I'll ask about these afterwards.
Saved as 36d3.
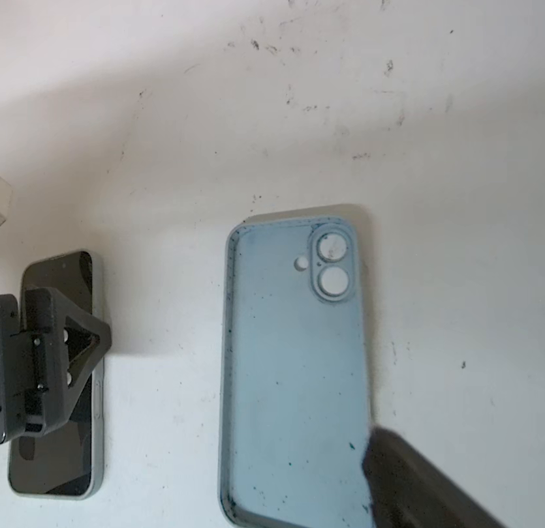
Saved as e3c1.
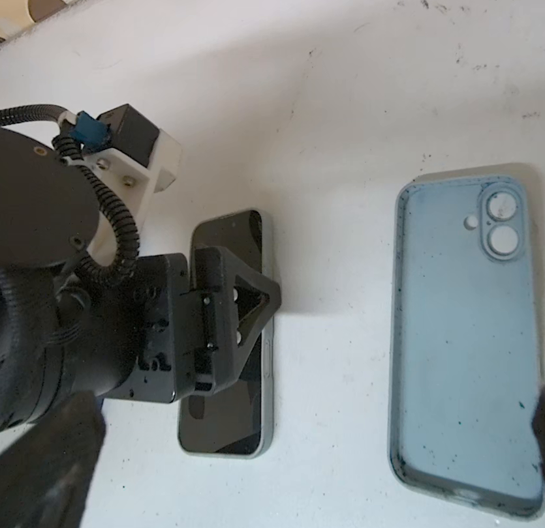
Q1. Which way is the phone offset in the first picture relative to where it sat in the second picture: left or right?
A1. left

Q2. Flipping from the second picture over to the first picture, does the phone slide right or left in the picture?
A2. left

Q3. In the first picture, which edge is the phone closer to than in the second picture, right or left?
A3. left

